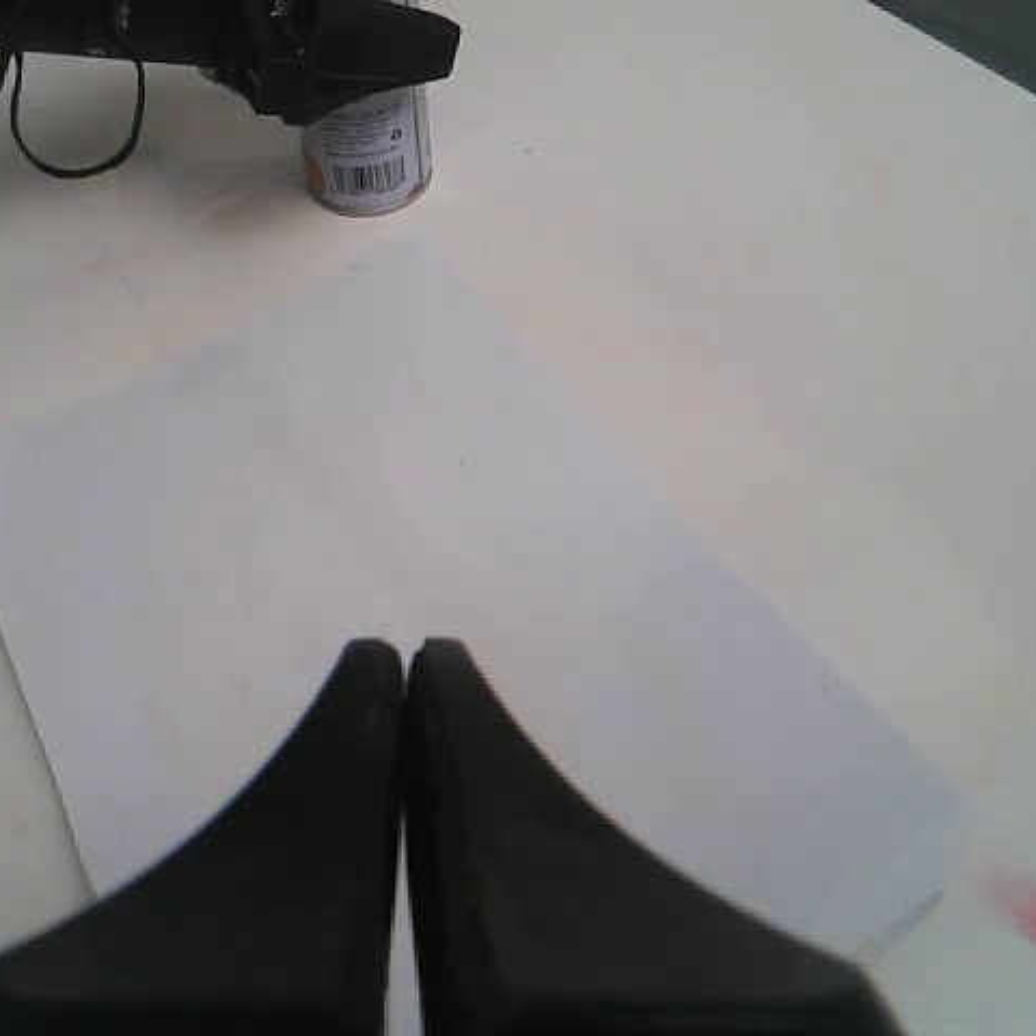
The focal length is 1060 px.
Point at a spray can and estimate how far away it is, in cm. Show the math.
Position in the image: (370, 156)
Opposite edges: (304, 166), (430, 145)
Apparent span = √((430 − 304)² + (166 − 145)²) = 128 px
True span ≈ 5.6 cm
Distance from the camera = focal length × true span ÷ apparent span = 1060 × 5.6 ÷ 128 = 46.4 cm
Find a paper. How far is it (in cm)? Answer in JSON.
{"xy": [363, 465], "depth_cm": 39.7}
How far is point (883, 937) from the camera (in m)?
0.291
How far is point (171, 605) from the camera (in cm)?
36.8
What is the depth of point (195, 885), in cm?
6.8
